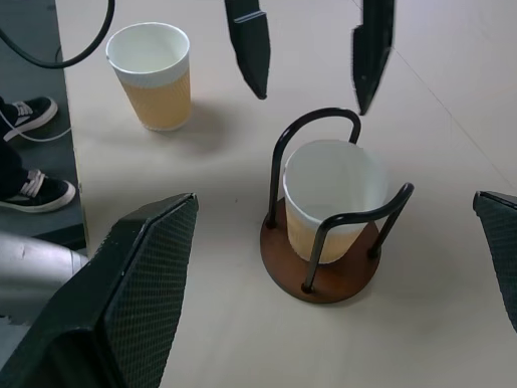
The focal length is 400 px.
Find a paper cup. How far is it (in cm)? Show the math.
Location: (149, 53)
Edges: (147, 23), (150, 129)
Size in the image = sqrt((150 - 147)^2 + (129 - 23)^2) = 106 px
Real size: about 10.0 cm
Distance from the camera = focal length * real size / size in the image = 400 * 10.0 / 106 = 37.7 cm
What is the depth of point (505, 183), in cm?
39.2
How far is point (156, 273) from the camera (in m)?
0.075
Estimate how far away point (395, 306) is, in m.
0.312
